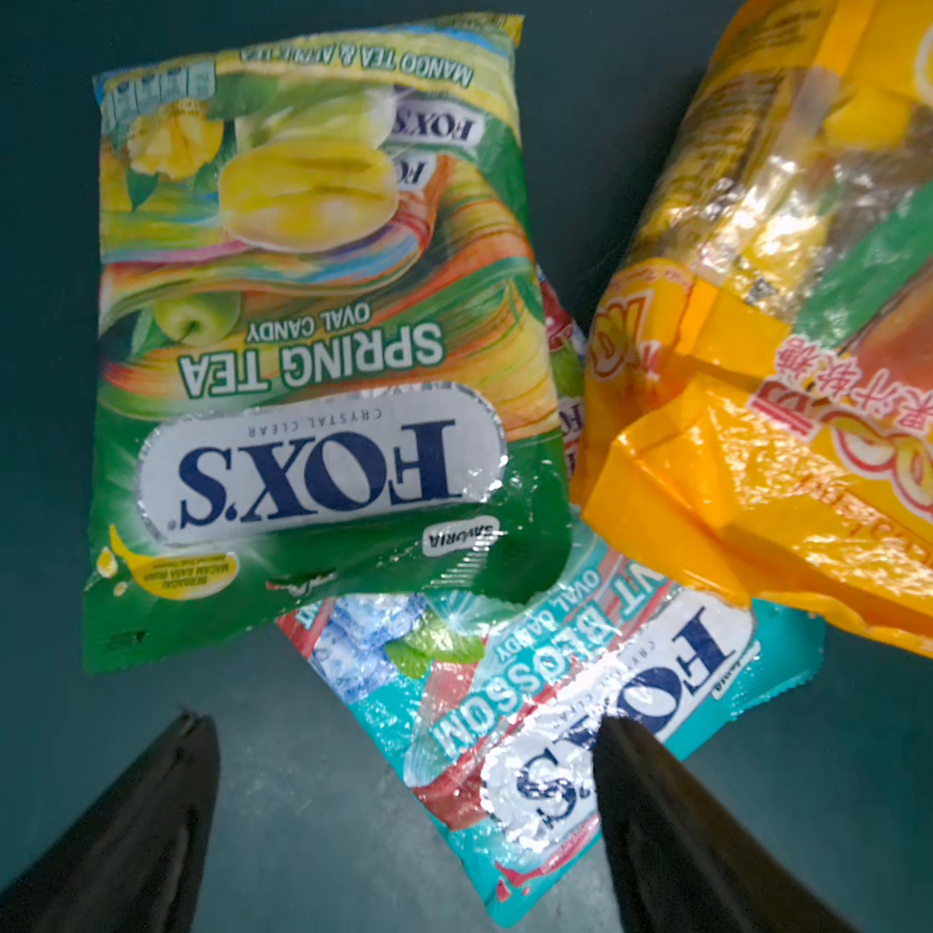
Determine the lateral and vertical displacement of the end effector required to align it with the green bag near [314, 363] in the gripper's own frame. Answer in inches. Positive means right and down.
(-0.9, -1.8)
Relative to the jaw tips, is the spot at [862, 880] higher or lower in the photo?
lower
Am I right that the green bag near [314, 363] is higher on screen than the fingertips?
yes
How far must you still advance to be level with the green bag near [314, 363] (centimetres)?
6.9
